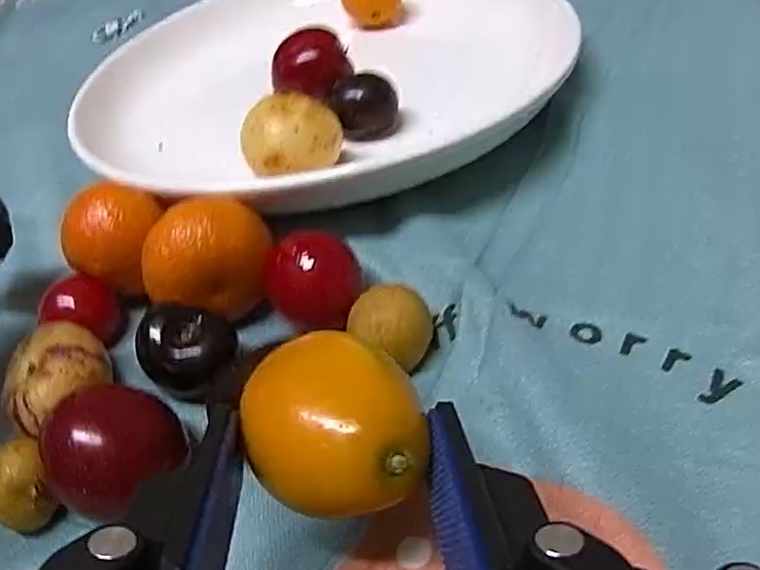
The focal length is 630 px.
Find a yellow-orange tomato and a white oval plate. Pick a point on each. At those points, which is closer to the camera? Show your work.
Yellow-orange tomato: pixel (332, 424), depth ≈ 10.6 cm
White oval plate: pixel (486, 43), depth ≈ 31.8 cm
Compare the depths: 10.6 < 31.8
Closer to the camera: yellow-orange tomato
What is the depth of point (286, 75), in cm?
28.1
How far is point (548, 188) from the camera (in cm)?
22.8
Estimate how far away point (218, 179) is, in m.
0.27
